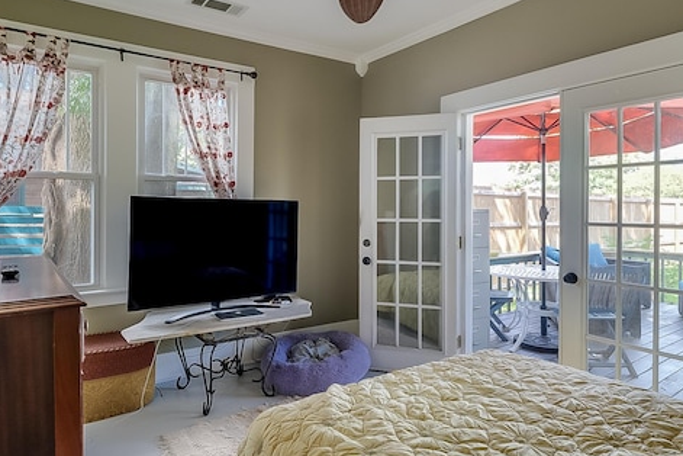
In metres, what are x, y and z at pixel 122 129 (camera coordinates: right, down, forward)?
(-1.51, -0.67, 2.81)

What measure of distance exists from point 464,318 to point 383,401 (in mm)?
2160

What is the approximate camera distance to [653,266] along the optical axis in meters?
2.36

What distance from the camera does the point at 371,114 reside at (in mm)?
3976

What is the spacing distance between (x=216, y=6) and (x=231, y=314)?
212 centimetres

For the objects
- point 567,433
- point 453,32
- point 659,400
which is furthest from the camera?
point 453,32

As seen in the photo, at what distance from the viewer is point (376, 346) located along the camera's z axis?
356 cm

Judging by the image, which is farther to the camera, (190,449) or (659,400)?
(190,449)

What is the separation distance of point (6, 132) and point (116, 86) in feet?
2.38

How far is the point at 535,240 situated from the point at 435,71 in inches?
148

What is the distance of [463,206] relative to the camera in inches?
130

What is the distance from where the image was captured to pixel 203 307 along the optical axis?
2.89m

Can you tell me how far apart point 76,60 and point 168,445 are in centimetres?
247

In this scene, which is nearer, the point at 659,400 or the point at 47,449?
the point at 47,449

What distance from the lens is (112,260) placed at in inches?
111

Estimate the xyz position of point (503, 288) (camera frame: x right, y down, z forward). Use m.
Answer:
(2.02, 0.76, 5.55)

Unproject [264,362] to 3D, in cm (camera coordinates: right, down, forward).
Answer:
(-58, 99, 312)

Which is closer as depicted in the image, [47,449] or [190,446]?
[47,449]

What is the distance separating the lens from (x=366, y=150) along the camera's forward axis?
353 centimetres

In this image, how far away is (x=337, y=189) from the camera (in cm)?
395

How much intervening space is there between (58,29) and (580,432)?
3.37 meters

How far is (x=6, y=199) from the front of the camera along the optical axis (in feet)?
7.85

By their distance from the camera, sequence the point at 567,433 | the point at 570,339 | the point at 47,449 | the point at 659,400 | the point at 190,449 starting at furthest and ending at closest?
1. the point at 570,339
2. the point at 190,449
3. the point at 659,400
4. the point at 567,433
5. the point at 47,449
